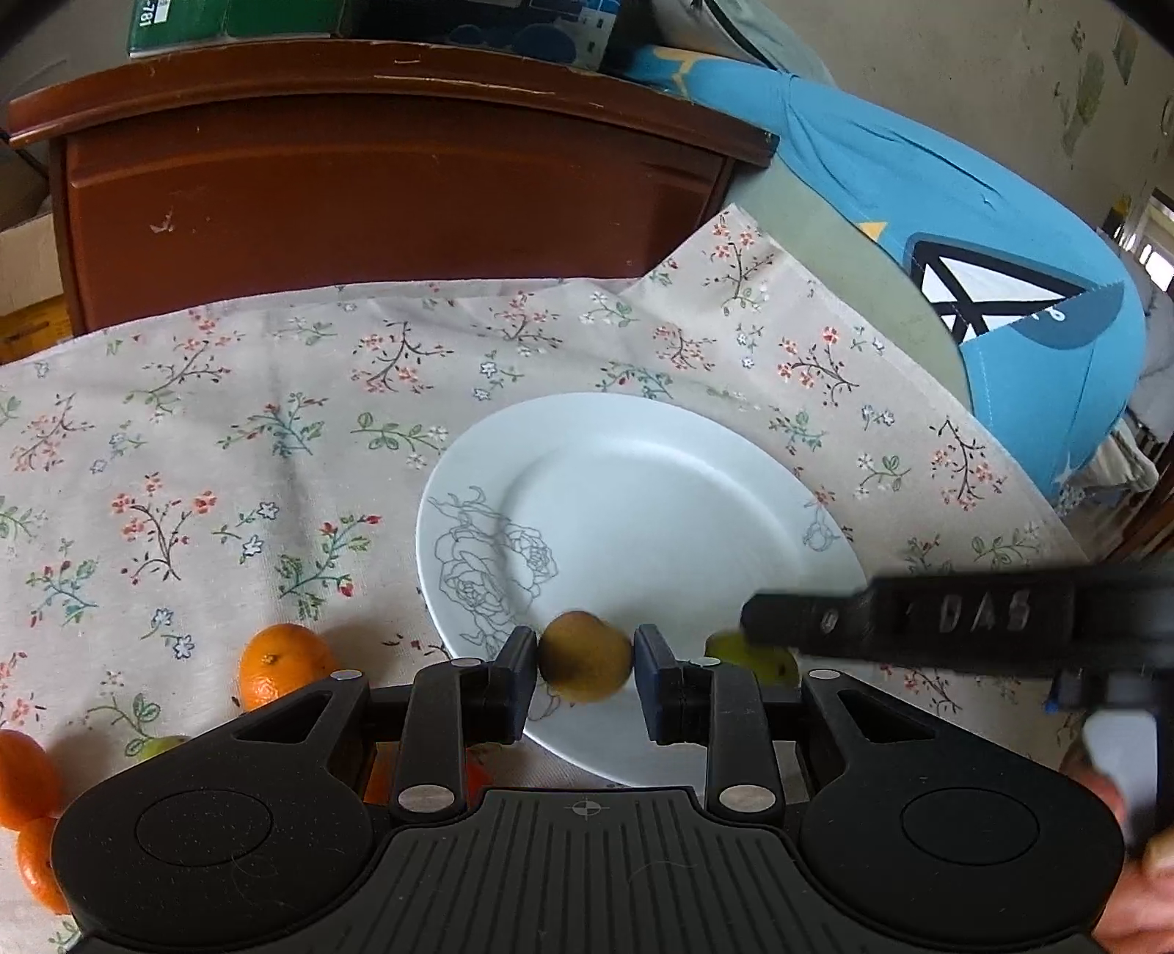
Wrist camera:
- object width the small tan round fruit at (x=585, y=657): 2.7 centimeters
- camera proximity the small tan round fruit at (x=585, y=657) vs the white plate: the small tan round fruit
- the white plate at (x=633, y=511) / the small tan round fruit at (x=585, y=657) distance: 11.3 centimeters
